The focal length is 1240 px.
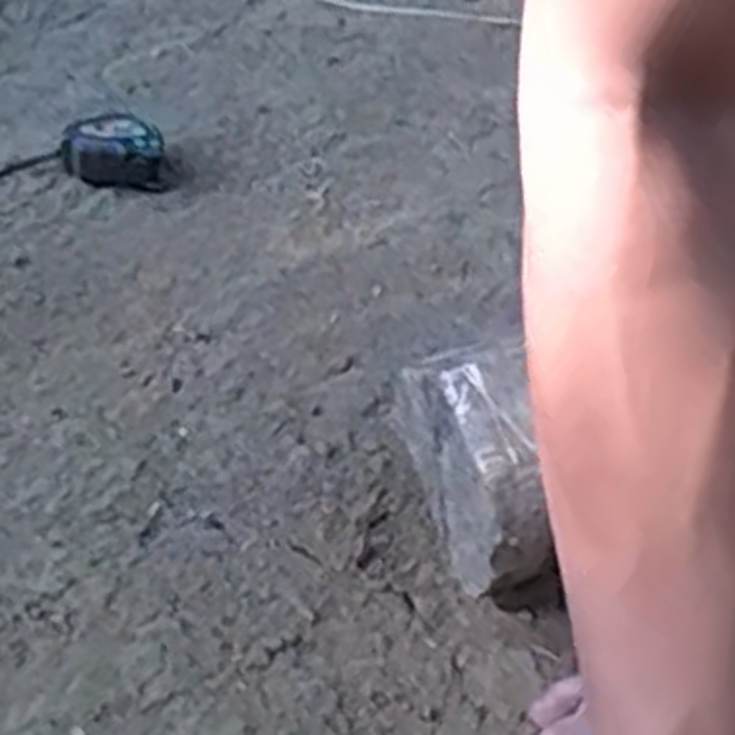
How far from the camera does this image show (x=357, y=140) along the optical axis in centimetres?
105.2

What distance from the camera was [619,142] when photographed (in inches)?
12.47

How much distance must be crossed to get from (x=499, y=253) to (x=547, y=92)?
568 millimetres

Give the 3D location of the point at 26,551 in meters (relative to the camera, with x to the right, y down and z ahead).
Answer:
(-0.192, 0.103, 0.691)

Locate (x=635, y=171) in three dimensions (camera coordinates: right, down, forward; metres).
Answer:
(0.068, -0.050, 0.317)

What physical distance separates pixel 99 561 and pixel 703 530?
0.419 m

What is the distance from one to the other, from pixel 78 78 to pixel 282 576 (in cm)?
65.7

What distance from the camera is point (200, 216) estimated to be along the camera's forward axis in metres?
0.973

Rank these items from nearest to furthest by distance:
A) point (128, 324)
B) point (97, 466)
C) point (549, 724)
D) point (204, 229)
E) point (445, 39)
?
1. point (549, 724)
2. point (97, 466)
3. point (128, 324)
4. point (204, 229)
5. point (445, 39)

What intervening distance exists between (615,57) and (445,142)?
778mm

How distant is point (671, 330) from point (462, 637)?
366mm

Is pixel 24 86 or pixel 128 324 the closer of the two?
pixel 128 324

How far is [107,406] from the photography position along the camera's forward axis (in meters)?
0.795

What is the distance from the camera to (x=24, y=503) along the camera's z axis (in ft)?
2.370

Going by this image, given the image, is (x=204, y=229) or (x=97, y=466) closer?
(x=97, y=466)

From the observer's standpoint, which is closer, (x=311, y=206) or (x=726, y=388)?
(x=726, y=388)

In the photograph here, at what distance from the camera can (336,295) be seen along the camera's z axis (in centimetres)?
87.1

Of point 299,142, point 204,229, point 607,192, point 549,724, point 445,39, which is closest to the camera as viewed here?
point 607,192

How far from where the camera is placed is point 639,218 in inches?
12.63

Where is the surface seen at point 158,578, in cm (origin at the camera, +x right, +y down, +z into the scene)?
(-11.4, 11.5, 67.0)

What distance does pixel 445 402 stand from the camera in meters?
0.630

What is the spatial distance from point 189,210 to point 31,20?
411 millimetres

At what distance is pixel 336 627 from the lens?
0.655 metres
